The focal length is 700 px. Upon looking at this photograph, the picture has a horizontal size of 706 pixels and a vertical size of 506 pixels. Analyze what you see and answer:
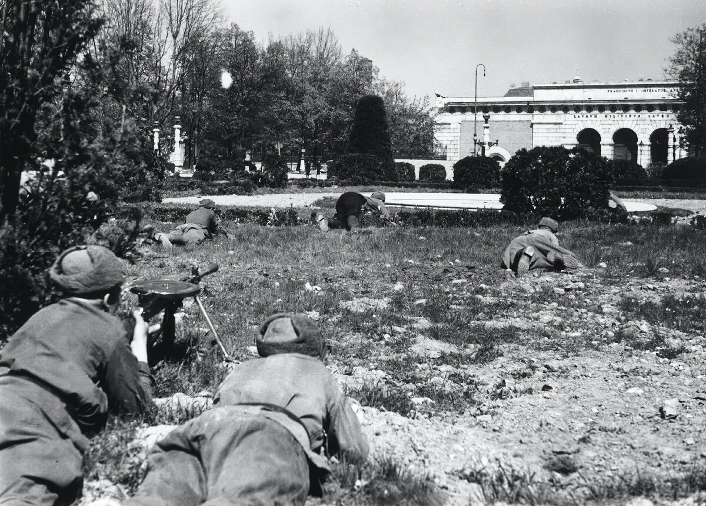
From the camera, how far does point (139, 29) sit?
114ft

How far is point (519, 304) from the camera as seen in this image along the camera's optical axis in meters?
7.83

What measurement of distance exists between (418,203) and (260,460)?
58.5 ft

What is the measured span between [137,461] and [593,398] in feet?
10.2

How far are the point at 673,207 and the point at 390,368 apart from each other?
1901 cm

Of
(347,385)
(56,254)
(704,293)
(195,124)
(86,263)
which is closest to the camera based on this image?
(86,263)

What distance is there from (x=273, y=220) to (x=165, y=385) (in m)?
10.4

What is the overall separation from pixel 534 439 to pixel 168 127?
42.1 meters

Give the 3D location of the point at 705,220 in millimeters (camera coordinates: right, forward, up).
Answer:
(7324, 14539, 678)

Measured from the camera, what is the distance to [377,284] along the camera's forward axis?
8695 millimetres

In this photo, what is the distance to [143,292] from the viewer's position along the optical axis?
422 centimetres

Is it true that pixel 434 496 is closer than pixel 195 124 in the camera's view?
Yes

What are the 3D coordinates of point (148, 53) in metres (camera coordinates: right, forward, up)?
(-10.99, 37.66, 10.71)

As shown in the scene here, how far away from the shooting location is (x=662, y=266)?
964 centimetres

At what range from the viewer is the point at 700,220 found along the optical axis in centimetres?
1446

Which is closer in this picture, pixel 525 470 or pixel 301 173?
pixel 525 470

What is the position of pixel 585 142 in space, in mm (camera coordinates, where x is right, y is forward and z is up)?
(20281, 61031, 9666)

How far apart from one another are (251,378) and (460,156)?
190 feet

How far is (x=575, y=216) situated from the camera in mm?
15141

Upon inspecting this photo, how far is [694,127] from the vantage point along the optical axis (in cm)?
4494

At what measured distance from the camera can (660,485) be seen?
3309 millimetres

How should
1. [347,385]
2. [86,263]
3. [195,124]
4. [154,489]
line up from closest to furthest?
[154,489] → [86,263] → [347,385] → [195,124]

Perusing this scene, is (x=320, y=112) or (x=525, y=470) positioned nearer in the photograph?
(x=525, y=470)
